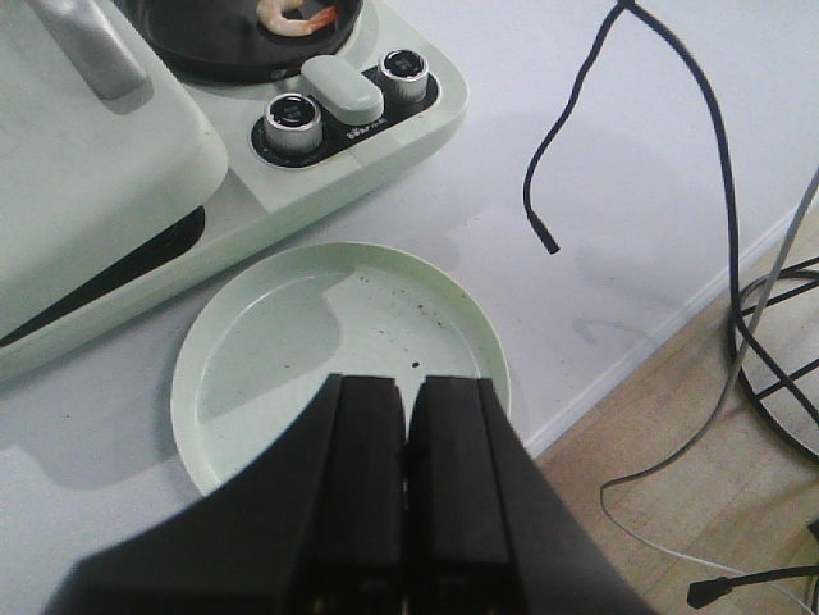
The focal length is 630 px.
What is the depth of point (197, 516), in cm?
7.2
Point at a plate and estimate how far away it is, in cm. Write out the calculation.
Position in the image: (314, 313)
Edge pixels: (171, 392), (479, 308)
Apparent span = √((479 − 171)² + (392 − 308)²) = 319 px
Physical span ≈ 18.2 cm
Distance from the camera = focal length × physical span ÷ apparent span = 630 × 18.2 ÷ 319 = 35.9 cm
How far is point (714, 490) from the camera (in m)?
1.172
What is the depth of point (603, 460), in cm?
117.4
